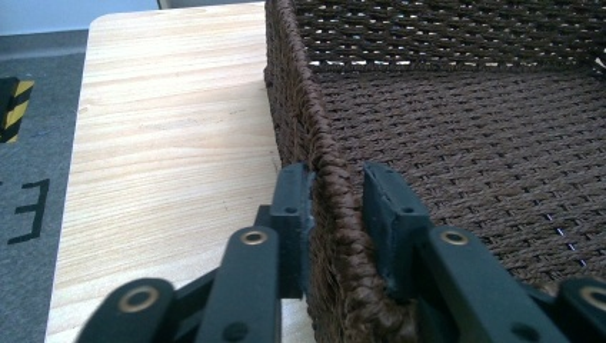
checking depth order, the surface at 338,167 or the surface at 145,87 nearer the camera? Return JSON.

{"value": "surface at 338,167"}

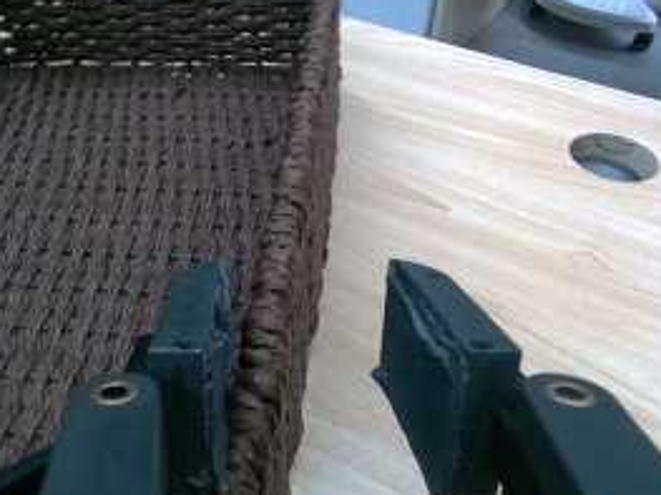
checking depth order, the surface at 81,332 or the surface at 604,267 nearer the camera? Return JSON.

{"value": "surface at 81,332"}

